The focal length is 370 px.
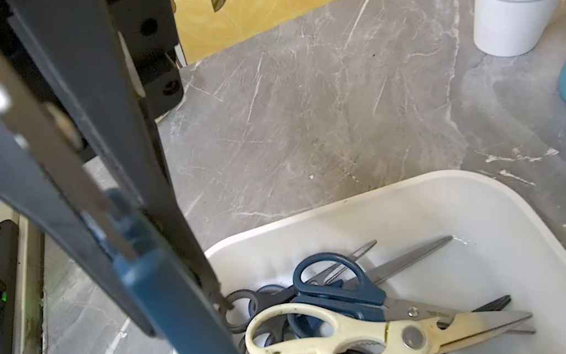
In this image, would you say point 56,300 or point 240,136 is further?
point 240,136

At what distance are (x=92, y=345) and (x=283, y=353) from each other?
182 millimetres

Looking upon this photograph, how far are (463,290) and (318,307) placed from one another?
0.380ft

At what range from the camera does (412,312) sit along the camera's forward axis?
0.261 meters

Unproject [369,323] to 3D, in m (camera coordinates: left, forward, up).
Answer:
(-0.058, 0.249, -0.093)

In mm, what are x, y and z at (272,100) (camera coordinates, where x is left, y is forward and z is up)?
(13, 469, 87)

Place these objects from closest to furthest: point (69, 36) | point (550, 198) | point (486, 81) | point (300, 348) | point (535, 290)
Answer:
1. point (69, 36)
2. point (300, 348)
3. point (535, 290)
4. point (550, 198)
5. point (486, 81)

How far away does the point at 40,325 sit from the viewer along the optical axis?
33.3 centimetres

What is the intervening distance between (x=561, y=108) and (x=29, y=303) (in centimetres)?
54.1

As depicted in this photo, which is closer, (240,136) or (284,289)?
(284,289)

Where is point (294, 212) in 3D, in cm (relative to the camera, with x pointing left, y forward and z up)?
(-1.1, 35.8, -3.2)

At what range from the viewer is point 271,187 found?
38.3 centimetres

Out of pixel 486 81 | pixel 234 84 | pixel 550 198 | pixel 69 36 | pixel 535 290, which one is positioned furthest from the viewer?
pixel 234 84

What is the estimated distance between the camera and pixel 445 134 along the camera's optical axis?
0.384 meters

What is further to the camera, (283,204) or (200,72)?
(200,72)

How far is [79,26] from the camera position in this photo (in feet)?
0.251

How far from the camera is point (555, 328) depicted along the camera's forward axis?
0.244 metres

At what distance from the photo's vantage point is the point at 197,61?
569 millimetres

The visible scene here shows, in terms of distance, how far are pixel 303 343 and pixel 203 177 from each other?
22.0 cm

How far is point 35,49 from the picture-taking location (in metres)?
0.075

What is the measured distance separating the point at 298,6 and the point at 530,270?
473mm

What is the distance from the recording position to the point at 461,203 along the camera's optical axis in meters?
0.287

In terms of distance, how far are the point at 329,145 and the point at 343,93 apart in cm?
8.1
